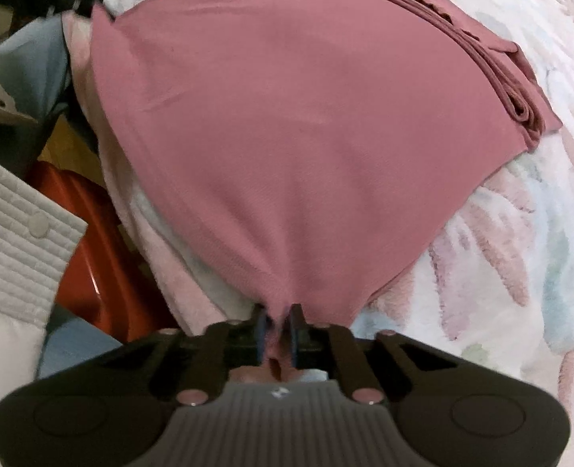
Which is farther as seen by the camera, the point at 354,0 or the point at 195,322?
the point at 354,0

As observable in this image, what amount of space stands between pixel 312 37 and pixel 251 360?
244 millimetres

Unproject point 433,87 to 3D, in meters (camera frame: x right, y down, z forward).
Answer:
(0.131, -0.130, 0.219)

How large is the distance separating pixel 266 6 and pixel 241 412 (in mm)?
304

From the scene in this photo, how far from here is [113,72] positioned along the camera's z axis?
188 millimetres

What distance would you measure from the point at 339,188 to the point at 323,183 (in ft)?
0.034

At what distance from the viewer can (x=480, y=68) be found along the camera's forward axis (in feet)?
0.819

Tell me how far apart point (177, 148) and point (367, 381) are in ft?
0.562

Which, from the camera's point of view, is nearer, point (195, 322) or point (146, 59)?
point (195, 322)

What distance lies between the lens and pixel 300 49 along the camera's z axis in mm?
208

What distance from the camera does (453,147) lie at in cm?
20.5

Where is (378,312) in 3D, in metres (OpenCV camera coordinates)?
(0.054, 0.046, 0.165)

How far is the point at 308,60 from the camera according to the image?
8.07 inches

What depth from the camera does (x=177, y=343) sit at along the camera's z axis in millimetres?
82

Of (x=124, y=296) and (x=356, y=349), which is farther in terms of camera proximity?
(x=124, y=296)

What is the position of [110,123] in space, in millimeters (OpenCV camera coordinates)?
(-124, -78, 175)

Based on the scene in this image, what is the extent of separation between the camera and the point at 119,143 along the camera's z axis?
6.81 inches

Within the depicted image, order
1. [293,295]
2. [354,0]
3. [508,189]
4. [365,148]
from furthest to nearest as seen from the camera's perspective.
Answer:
[354,0]
[508,189]
[365,148]
[293,295]

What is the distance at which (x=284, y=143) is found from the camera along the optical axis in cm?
18.0

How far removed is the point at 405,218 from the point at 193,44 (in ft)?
0.697

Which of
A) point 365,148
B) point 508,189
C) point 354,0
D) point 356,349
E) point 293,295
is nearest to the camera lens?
point 356,349

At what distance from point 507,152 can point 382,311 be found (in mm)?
202

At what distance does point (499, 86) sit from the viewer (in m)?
0.242
